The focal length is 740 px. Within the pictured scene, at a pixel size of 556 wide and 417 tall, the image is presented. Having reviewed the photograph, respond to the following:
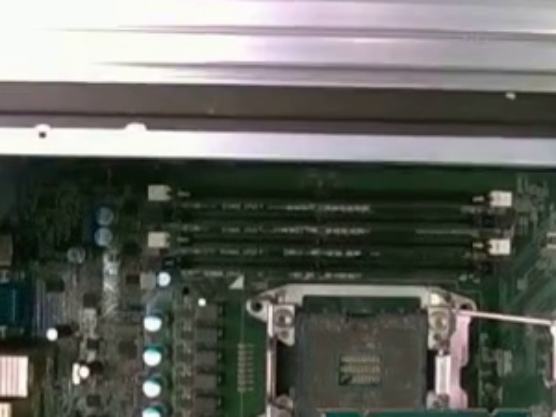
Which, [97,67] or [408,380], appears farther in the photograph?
[97,67]

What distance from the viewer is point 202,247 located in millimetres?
335

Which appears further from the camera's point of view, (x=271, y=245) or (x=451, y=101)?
(x=271, y=245)

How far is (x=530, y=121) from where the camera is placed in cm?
17.8

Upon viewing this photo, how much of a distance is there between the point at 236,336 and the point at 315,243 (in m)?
0.055

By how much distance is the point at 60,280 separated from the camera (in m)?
0.345

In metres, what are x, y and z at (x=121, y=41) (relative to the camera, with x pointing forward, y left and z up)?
(0.367, 0.074, 0.080)

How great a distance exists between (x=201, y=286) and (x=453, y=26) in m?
0.171

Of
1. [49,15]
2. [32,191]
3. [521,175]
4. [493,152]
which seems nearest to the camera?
[493,152]

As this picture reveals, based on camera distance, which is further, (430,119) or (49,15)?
(49,15)

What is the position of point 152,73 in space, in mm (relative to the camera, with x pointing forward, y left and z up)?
(365, 59, 65)

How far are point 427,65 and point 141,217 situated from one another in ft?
0.496

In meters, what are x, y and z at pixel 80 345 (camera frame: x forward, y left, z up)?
(0.344, 0.087, -0.062)

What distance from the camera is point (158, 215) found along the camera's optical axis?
32.8cm

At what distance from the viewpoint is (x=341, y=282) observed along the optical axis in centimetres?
33.0

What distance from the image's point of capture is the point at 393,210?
327 mm

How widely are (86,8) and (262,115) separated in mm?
216

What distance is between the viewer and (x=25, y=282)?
1.134 feet

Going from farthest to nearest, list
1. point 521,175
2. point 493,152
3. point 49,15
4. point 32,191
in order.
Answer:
point 49,15 > point 32,191 > point 521,175 > point 493,152

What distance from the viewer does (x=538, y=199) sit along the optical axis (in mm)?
322

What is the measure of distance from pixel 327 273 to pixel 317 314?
19 mm

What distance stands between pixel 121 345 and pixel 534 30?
0.244m

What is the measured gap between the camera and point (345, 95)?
0.183m
